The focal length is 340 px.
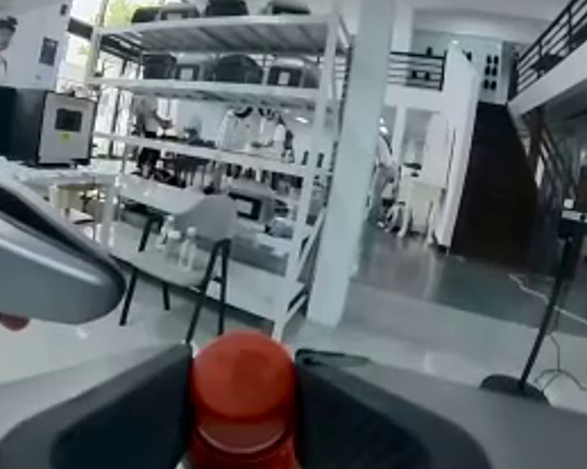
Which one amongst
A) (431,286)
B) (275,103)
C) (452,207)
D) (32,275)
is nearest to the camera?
(32,275)

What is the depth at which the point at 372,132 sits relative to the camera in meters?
2.096

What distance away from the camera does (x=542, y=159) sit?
186.36 inches

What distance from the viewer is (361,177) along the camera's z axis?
2165mm

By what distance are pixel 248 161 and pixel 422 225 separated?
11.313 ft

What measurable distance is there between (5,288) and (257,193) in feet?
6.744

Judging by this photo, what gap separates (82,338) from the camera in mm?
1623

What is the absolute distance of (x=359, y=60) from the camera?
6.655ft

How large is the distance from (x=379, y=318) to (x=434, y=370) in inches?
20.73

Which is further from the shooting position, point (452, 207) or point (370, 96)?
point (452, 207)

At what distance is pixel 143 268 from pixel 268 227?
28.46 inches

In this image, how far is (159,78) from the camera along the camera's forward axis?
2.179m

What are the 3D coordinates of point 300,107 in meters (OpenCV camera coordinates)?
(0.062, -0.888, 2.304)

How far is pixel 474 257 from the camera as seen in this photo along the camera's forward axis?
3.856m

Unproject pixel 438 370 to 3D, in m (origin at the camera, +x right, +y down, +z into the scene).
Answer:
(0.886, 0.836, 2.031)

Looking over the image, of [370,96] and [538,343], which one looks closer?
[538,343]

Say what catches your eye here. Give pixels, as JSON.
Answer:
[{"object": "bottle", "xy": [245, 440]}]

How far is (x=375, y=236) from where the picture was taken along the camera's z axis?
13.213 ft
